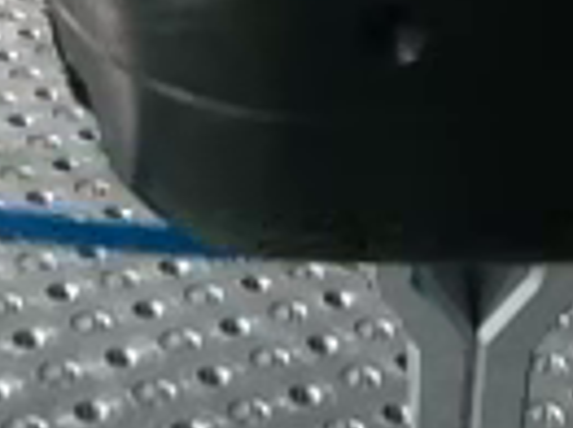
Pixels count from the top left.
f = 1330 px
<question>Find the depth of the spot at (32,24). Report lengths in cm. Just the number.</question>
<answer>43.9</answer>
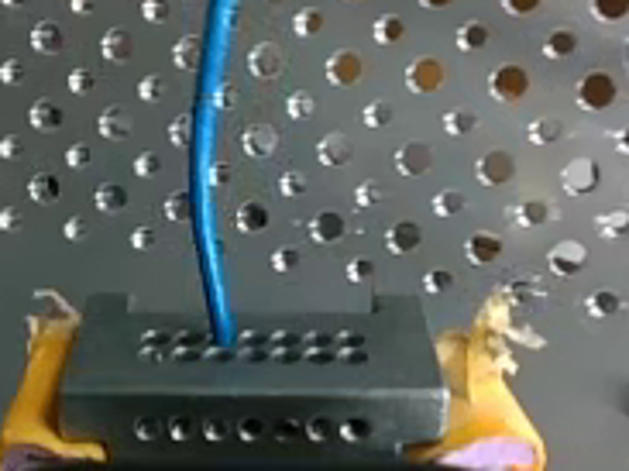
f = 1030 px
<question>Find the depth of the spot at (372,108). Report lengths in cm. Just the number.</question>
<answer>26.2</answer>
